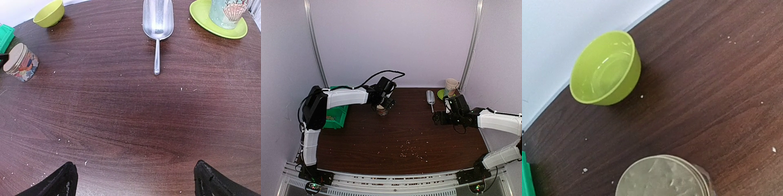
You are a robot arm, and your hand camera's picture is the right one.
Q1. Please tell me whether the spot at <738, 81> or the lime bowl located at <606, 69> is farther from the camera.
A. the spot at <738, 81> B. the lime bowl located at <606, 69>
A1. B. the lime bowl located at <606, 69>

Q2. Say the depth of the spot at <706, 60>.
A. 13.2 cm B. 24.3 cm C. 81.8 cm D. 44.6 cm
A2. B. 24.3 cm

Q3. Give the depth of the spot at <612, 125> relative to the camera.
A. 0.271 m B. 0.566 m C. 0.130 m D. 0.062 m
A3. A. 0.271 m

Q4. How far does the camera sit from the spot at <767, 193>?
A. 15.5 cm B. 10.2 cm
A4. A. 15.5 cm

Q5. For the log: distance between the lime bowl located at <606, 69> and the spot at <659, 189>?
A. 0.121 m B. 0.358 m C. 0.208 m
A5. C. 0.208 m

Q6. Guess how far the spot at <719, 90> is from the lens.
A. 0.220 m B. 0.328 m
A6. A. 0.220 m

